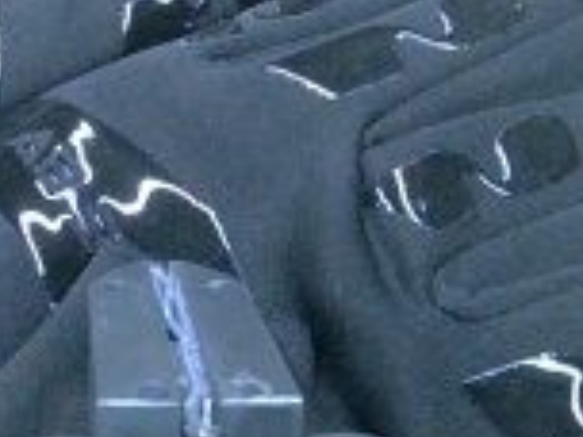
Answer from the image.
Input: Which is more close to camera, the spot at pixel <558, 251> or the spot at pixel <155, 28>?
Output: spot at pixel <558, 251>
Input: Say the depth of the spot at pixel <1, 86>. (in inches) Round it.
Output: 5
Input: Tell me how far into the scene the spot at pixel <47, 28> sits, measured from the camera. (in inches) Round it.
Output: 6
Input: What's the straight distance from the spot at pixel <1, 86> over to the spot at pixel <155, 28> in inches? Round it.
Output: 1
